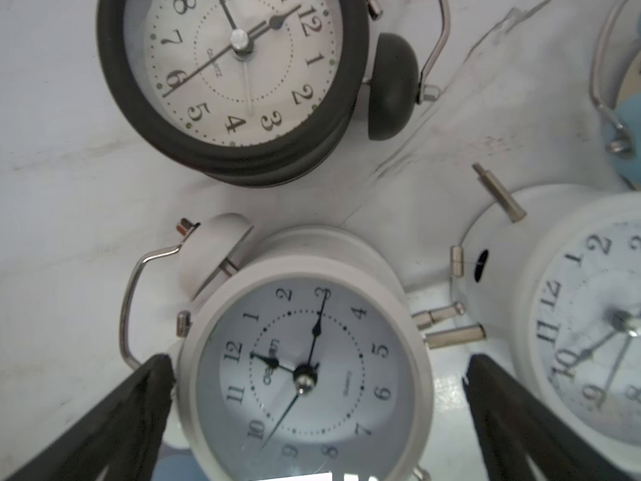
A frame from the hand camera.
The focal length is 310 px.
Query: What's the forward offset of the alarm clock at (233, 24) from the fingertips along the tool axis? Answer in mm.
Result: ~47mm
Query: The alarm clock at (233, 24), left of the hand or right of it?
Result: Left
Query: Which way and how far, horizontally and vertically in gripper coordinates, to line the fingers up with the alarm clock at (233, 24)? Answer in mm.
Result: 28mm to the left; 89mm up
